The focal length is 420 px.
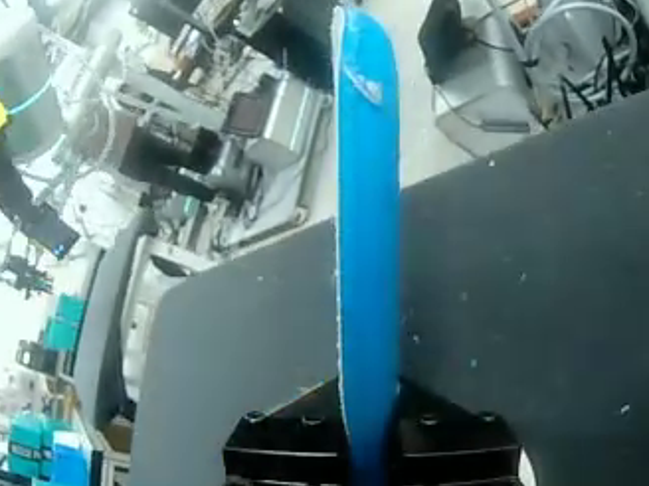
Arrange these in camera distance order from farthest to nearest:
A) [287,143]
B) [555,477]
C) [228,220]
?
[228,220]
[287,143]
[555,477]

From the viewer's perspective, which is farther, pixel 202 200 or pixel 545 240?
pixel 202 200

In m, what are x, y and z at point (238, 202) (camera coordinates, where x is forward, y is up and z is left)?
(2.315, 0.224, 0.485)

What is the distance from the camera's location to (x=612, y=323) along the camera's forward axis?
131mm

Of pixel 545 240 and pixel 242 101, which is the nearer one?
pixel 545 240

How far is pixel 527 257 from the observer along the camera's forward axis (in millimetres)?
173

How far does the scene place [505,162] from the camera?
20.2 cm

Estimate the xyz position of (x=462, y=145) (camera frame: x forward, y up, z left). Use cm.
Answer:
(98.9, 24.5, -34.3)

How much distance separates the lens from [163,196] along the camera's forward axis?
3.030m

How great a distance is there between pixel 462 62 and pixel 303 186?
1.081m

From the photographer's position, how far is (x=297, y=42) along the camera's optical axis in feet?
6.217

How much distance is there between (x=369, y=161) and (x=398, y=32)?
79.52 inches

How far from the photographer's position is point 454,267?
0.677 ft

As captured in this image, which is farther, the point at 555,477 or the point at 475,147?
the point at 475,147

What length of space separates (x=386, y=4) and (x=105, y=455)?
239.4 centimetres

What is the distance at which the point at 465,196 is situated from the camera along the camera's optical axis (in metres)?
0.216

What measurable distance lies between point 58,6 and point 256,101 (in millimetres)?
3438

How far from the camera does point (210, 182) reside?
2.292 m

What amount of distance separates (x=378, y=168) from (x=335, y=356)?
0.200 metres

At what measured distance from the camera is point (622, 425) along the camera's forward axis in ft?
0.368

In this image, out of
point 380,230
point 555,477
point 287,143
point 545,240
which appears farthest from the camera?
point 287,143

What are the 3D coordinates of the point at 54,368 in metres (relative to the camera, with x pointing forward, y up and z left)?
(2.582, -0.956, 2.061)

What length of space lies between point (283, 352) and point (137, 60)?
1.988 metres
